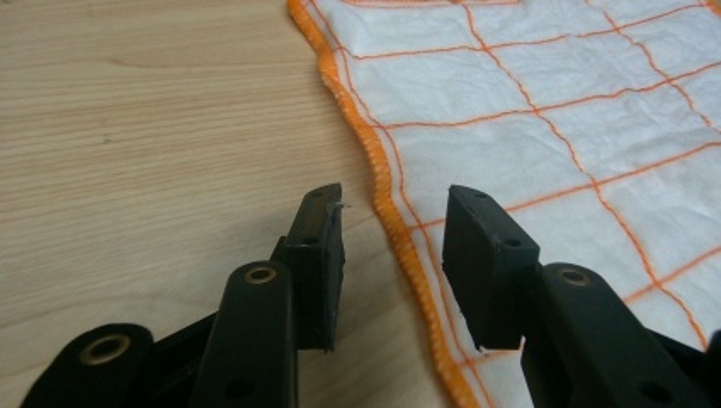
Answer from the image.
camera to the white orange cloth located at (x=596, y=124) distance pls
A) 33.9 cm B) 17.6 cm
B
